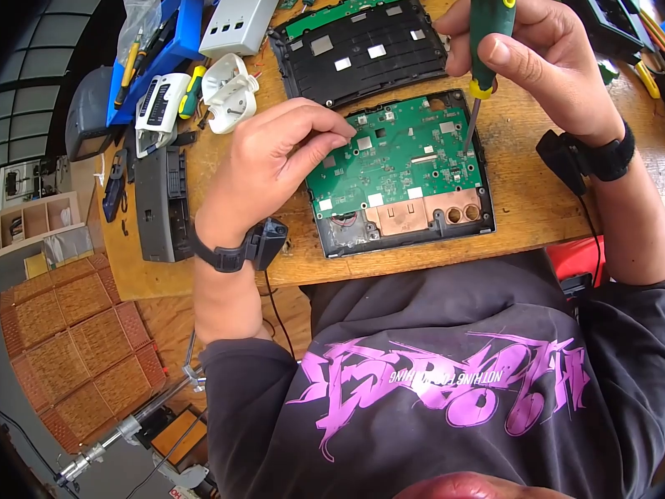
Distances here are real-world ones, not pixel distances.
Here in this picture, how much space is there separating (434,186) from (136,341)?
287.7cm

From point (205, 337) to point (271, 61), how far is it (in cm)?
40.7

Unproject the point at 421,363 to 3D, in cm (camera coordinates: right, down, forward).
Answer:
(8.8, 11.5, 22.7)

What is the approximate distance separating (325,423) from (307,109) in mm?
297

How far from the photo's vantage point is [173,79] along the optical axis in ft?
0.955

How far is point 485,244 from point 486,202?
4.9cm

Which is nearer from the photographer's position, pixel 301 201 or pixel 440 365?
pixel 440 365

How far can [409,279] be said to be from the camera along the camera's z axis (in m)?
0.284

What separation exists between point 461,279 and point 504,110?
0.194 meters

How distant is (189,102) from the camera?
319mm

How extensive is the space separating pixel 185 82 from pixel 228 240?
11.84 inches

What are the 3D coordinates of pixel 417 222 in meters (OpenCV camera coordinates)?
(0.088, -0.028, 0.252)

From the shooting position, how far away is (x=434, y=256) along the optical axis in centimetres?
26.7

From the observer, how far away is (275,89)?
288 mm

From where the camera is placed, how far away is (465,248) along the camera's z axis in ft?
0.824

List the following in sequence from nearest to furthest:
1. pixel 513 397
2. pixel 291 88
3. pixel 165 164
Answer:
pixel 513 397, pixel 291 88, pixel 165 164

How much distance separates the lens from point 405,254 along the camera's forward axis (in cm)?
27.9

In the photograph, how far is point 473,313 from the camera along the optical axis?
0.235m

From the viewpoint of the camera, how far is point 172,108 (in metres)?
0.308

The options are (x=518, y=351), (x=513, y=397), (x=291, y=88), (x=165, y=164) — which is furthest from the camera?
(x=165, y=164)

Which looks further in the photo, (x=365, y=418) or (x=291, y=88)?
(x=291, y=88)

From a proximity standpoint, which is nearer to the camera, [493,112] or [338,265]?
[493,112]

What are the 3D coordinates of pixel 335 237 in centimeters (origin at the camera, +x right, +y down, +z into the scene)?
(0.4, -1.4, 30.0)
